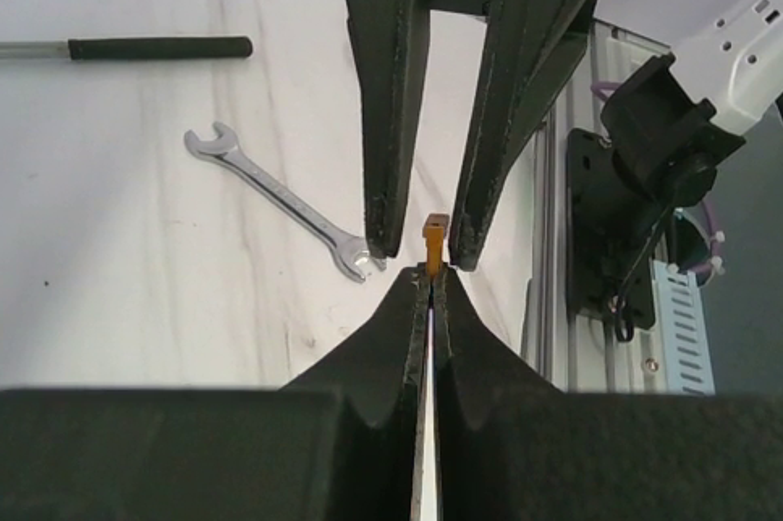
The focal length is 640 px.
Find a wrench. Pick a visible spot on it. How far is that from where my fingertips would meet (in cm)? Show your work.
Where the fingertips would meet: pixel (403, 276), depth ≈ 15.0 cm
Wrench: pixel (350, 249), depth ≈ 43.8 cm
Ahead = object depth - fingertip depth = 43.8 - 15.0 = 28.8 cm
Right of the fingertips ≈ -4.9 cm
Down from the fingertips ≈ 1.6 cm
Straight-line distance = √(ahead² + right² + down²) = √(28.8² + (-4.9)² + 1.6²) = 29.3 cm
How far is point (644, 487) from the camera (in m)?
0.03
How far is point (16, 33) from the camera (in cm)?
47.1
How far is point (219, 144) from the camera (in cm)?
45.9
